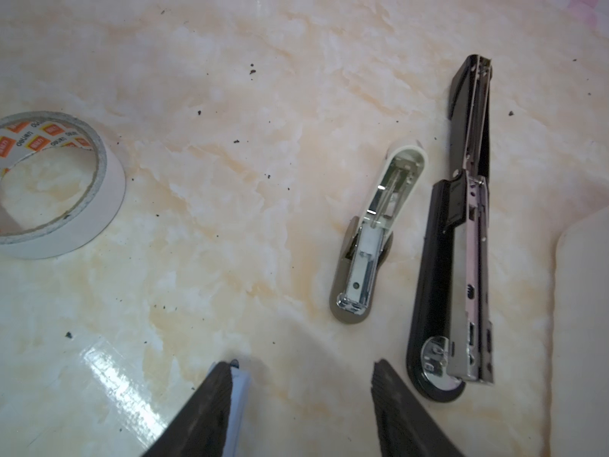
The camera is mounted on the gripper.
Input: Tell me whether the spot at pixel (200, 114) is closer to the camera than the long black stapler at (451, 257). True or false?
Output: False
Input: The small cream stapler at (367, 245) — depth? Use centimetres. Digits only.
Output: 17.0
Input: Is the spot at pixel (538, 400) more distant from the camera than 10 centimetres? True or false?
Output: True
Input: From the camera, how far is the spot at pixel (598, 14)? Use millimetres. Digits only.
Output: 371
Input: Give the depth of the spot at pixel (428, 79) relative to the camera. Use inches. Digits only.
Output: 10.7
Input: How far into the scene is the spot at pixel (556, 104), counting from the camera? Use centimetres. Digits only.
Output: 28.5
